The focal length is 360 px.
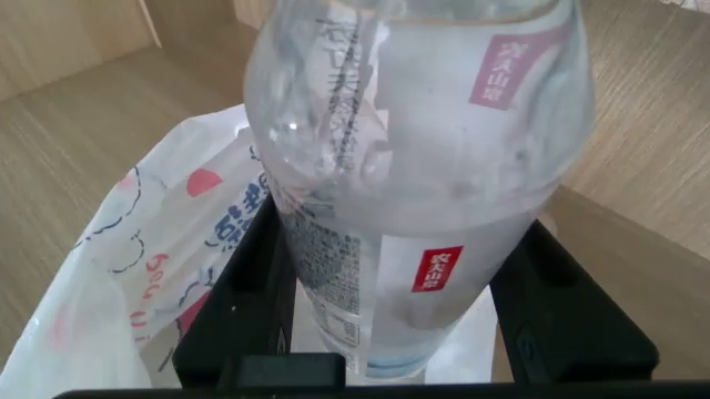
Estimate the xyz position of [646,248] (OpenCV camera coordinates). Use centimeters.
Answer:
(28.7, 4.9, 35.0)

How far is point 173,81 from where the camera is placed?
47.2cm

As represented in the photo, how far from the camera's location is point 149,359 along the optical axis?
10.56 inches

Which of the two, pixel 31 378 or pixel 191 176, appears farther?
pixel 191 176

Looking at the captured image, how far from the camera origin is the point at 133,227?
0.819 ft

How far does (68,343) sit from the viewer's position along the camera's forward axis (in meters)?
0.203

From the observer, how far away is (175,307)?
10.68 inches

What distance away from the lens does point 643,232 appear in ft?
1.178

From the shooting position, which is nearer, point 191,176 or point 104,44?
point 191,176

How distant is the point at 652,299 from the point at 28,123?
668mm

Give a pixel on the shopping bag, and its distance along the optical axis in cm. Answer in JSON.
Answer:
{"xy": [155, 255], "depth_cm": 26.9}

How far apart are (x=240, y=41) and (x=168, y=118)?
0.193 metres

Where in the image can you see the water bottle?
[416,176]

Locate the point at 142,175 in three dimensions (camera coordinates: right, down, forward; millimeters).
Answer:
(-145, -16, 247)

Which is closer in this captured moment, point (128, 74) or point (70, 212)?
point (70, 212)

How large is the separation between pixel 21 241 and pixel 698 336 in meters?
0.587

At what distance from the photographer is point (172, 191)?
27.6cm

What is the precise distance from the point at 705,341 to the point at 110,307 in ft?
1.504

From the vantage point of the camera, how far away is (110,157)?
0.381 m
